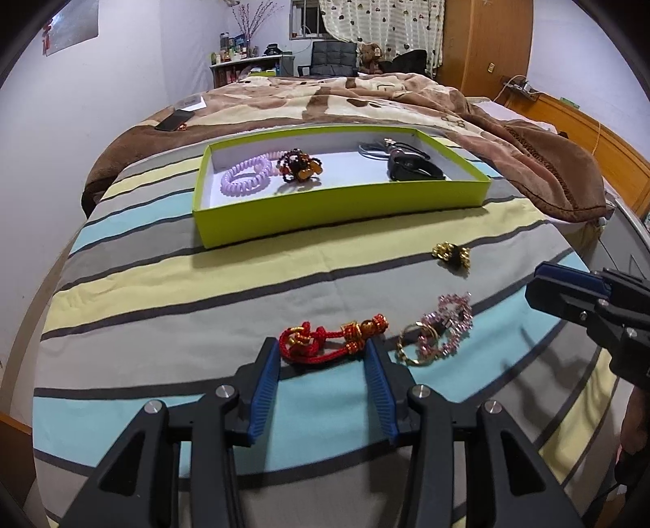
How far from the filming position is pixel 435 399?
2.78 inches

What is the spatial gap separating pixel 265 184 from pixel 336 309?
0.154 meters

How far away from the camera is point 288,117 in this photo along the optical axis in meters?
0.595

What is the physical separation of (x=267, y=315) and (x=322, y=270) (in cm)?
4.6

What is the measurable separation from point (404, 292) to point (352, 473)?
11.0cm

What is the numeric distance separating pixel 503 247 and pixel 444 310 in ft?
0.395

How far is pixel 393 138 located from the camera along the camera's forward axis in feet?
0.968

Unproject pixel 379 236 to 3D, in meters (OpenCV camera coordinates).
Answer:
(0.043, -0.033, 0.184)

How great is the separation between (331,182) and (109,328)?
0.749 ft

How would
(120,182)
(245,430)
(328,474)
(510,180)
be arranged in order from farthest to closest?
(510,180)
(120,182)
(328,474)
(245,430)

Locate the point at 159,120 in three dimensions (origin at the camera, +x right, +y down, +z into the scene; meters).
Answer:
(-0.558, -0.547, 0.589)

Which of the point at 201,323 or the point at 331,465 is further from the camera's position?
the point at 201,323

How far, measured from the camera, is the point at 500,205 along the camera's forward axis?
232 millimetres

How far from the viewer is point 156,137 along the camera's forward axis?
0.520 metres

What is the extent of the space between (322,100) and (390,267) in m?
0.837

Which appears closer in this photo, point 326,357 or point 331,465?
point 331,465

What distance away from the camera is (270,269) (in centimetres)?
16.1

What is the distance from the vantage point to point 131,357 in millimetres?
114

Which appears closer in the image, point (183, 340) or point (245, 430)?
point (245, 430)

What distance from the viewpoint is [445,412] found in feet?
0.211

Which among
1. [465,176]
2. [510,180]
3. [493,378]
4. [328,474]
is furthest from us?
[510,180]

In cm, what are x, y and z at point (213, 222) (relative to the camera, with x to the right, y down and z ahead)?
(-7.4, -3.9, 15.7)

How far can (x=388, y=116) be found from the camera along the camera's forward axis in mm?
648
